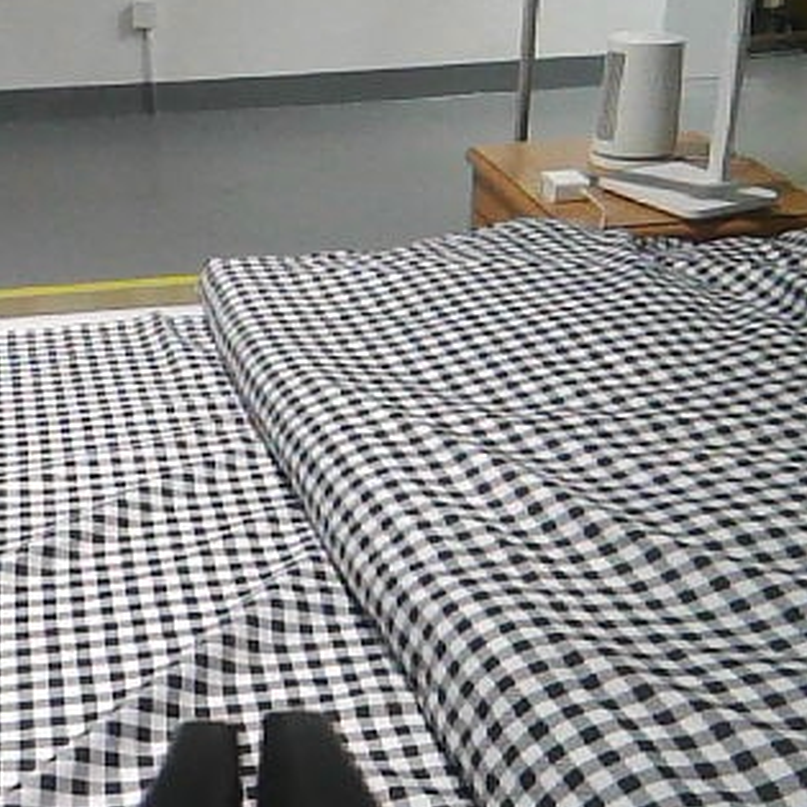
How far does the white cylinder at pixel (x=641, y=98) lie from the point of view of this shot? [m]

1.94

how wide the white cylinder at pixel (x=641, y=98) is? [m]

0.11

